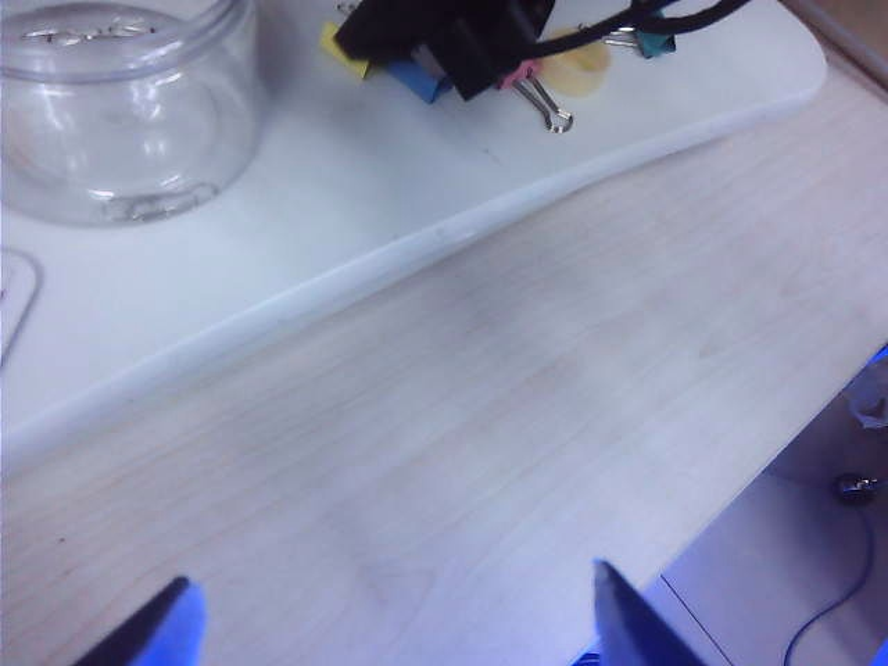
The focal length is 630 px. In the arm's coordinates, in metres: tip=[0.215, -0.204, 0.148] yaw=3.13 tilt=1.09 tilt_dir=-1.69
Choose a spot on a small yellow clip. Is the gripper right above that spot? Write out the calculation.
Small yellow clip: pixel (358, 68)
Going straight down, the gripper lands: below the picture
Error right in the picture: about -0.022 m
Error up in the picture: about 0.220 m
Picture right, in the arm's axes = (cos(yaw), sin(yaw)) = (cos(3.13), sin(3.13)) = (-1.000, 0.012)
Picture up, in the arm's axes = (-sin(yaw), cos(yaw)) = (-0.012, -1.000)
Move = error right * picture right + error up * picture up = -0.022 * (-1.000, 0.012) + 0.220 * (-0.012, -1.000) = (0.019, -0.220) m
Target = tip + move = (0.215, -0.204) + (0.019, -0.220) = (0.234, -0.424) m
Distance to move = sqrt(0.019^2 + (-0.220)^2) = 0.221 m
Lined up (within 0.02 m)? 0.221 >= 0.02, so no
